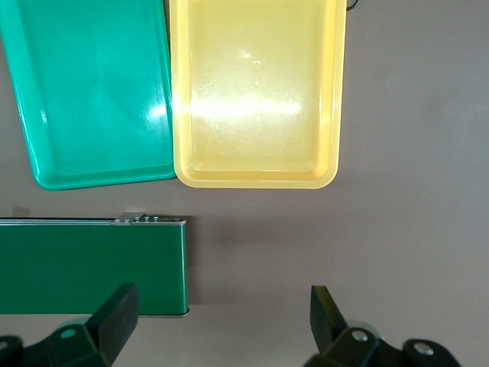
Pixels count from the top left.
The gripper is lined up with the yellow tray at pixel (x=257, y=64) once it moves 31 mm to the right and 217 mm up.
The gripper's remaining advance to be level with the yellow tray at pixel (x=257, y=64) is 341 mm.
